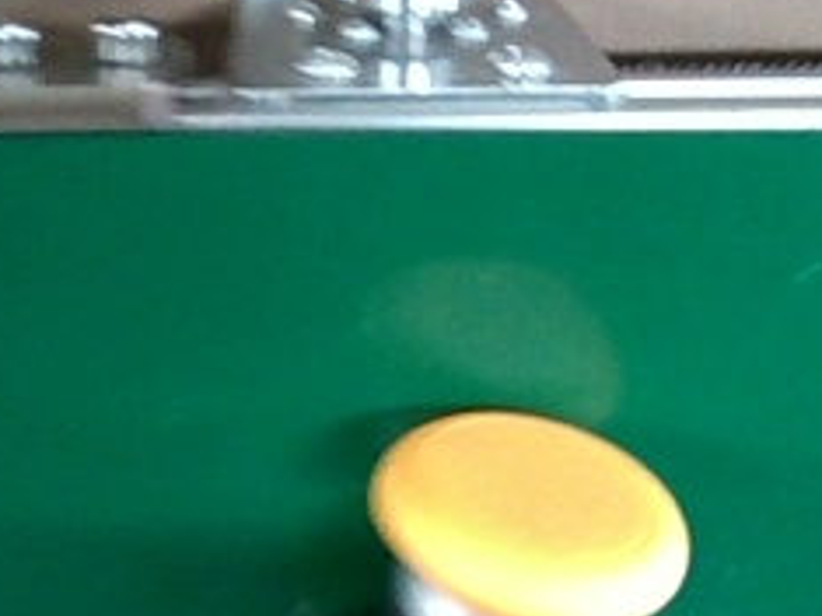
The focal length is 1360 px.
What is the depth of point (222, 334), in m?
0.177
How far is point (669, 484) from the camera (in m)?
0.186
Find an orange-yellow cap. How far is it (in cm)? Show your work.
Location: (515, 516)
Edge pixels: (402, 439), (666, 604)
Size in the image = √((666 - 402)² + (604 - 439)²) = 311 px
Real size ≈ 4.0 cm
Distance from the camera = focal length × real size / size in the image = 1360 × 4.0 / 311 = 17.5 cm
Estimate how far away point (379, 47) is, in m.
0.181
